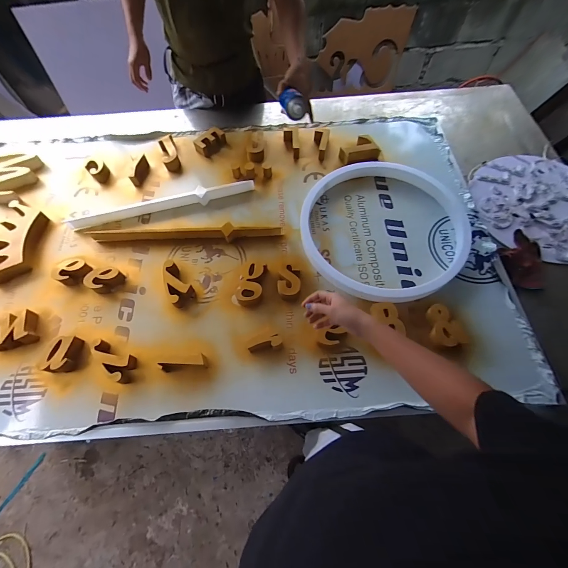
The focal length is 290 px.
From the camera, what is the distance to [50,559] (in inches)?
47.90

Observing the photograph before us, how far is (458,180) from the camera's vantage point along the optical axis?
1.076 meters

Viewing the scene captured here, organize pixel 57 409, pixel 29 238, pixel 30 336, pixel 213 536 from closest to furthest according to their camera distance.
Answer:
pixel 57 409 → pixel 30 336 → pixel 29 238 → pixel 213 536

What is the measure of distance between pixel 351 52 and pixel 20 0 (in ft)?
6.029

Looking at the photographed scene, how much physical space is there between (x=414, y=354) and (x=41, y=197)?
4.269 ft

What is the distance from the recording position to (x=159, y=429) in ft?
2.269

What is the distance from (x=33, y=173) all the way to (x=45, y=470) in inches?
52.10

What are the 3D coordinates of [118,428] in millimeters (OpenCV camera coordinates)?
(-391, 342, 692)

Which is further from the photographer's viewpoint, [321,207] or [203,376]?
[321,207]

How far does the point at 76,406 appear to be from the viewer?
0.719 m

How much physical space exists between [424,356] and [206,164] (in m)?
1.036

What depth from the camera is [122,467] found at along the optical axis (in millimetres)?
1361

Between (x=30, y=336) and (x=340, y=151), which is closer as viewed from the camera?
(x=30, y=336)

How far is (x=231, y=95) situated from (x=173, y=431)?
1.284 m

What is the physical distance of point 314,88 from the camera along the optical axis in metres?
1.946

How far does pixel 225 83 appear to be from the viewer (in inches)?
48.18

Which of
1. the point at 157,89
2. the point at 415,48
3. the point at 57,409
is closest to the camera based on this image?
the point at 57,409

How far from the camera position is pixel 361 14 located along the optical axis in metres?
1.732

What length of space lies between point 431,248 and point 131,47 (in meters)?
1.279

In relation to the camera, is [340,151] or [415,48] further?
[415,48]

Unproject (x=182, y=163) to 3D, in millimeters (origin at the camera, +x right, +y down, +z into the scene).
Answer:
(-389, -464, 1123)

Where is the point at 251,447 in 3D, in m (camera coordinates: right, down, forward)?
(-0.151, 0.764, 1.369)

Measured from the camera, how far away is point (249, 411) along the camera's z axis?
70.2 centimetres
